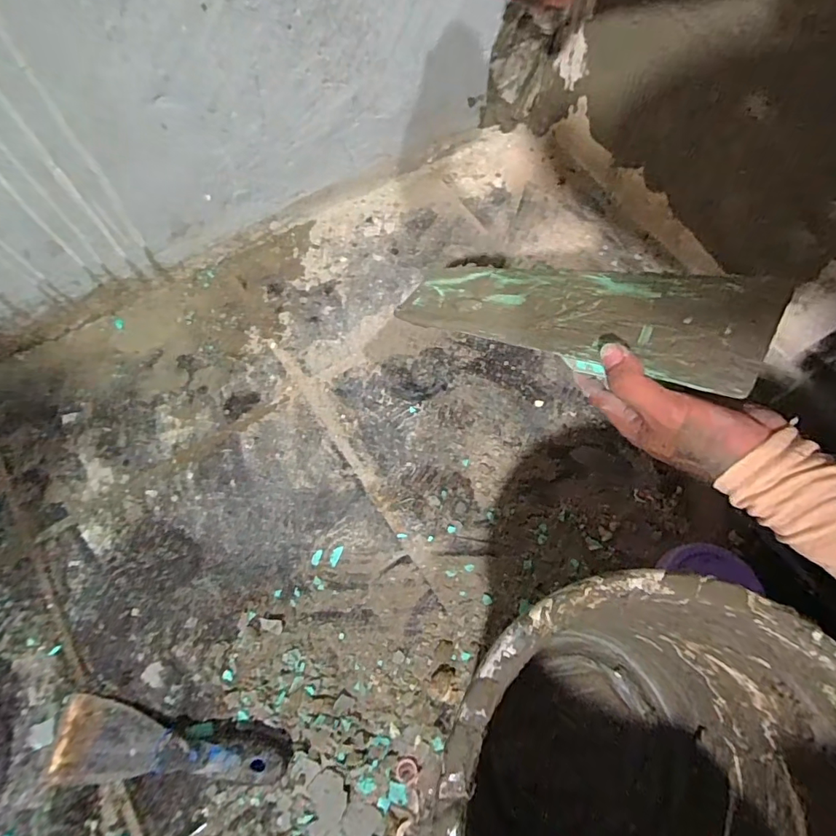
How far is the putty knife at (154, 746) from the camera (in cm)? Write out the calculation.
Edges: (52, 743), (292, 742)
True size across the view: about 19.6 cm
Size in the image = sqrt((292 - 52)^2 + (743 - 742)^2) = 240 px
Focal length: about 490 px
Depth = focal length * true size / size in the image = 490 * 19.6 / 240 = 40.0 cm
